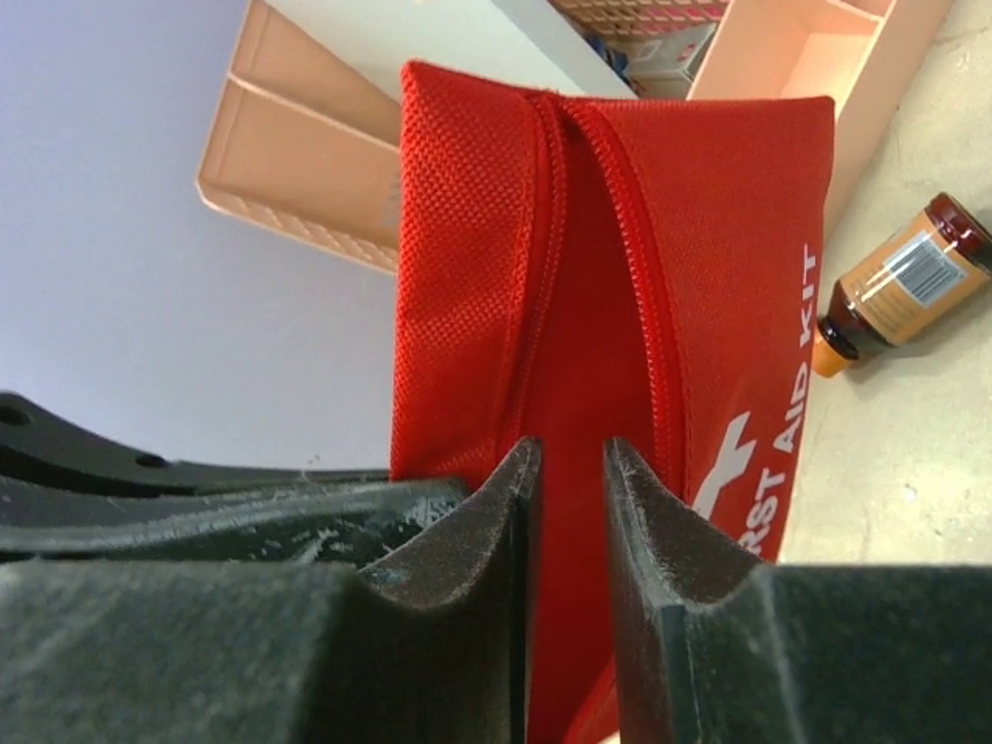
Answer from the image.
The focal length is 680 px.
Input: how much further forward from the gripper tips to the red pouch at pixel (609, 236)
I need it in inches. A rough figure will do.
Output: 1 inch
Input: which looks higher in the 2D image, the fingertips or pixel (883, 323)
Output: Pixel (883, 323)
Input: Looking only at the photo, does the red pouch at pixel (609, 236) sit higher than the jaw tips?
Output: Yes
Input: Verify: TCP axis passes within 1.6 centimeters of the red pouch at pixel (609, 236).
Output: No
